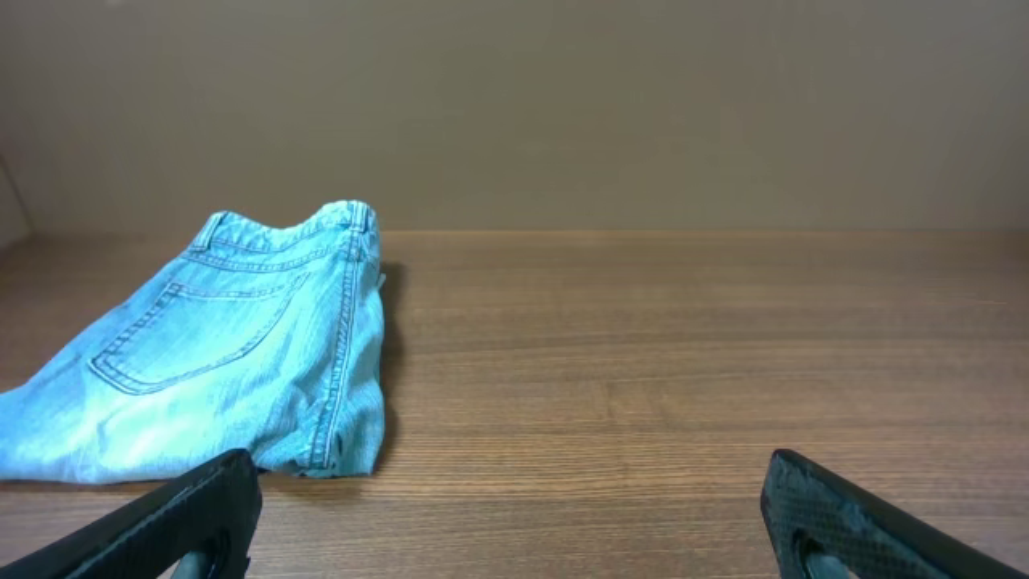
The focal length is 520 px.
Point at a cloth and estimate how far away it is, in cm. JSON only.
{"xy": [227, 362], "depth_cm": 34.3}
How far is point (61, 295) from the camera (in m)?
0.484
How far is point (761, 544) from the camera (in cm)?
27.4
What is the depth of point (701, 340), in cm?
43.5
